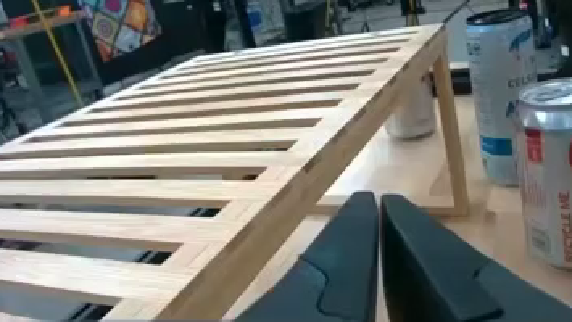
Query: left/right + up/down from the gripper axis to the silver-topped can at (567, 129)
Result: Right by 0.136 metres; down by 0.058 metres.
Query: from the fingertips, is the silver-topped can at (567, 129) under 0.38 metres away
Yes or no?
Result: Yes.
